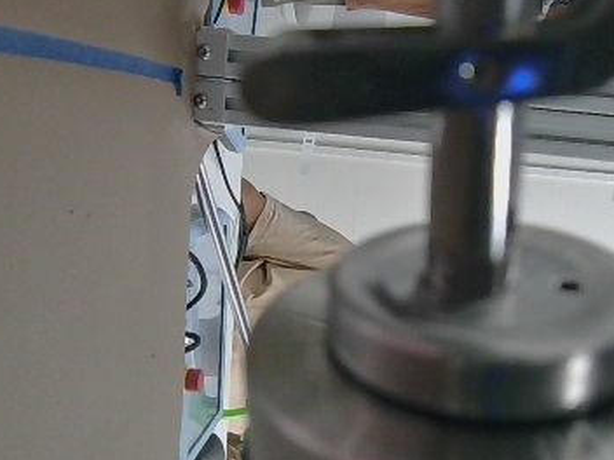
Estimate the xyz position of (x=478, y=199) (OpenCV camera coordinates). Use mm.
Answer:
(33, -6, 155)

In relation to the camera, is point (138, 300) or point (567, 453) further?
point (138, 300)

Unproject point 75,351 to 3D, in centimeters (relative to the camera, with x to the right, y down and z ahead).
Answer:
(-11.7, 6.2, 41.8)

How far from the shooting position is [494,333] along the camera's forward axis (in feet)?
0.48

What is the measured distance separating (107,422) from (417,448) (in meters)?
0.36

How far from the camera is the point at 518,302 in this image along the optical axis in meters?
0.16

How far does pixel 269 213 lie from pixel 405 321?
1.54 m

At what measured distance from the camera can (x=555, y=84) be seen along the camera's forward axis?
0.495ft

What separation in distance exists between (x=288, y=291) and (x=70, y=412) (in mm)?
254

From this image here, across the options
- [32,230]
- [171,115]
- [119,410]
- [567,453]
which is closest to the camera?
[567,453]

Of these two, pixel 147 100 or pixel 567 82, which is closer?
pixel 567 82

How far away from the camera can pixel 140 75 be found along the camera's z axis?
0.48 metres

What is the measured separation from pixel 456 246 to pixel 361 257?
0.093 ft

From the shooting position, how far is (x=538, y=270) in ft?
0.57

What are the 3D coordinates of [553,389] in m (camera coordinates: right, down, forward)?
(0.044, 0.029, 0.141)

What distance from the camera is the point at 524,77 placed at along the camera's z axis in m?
0.15

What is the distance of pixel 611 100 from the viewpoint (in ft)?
1.75

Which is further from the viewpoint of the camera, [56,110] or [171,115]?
[171,115]

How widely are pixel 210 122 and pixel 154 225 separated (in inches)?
3.53

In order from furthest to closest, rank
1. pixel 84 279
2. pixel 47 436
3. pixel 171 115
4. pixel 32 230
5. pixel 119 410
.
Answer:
pixel 171 115
pixel 119 410
pixel 84 279
pixel 47 436
pixel 32 230

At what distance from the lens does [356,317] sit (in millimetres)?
157

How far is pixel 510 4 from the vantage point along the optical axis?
14.3 centimetres

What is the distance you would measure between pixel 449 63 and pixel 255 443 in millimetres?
84
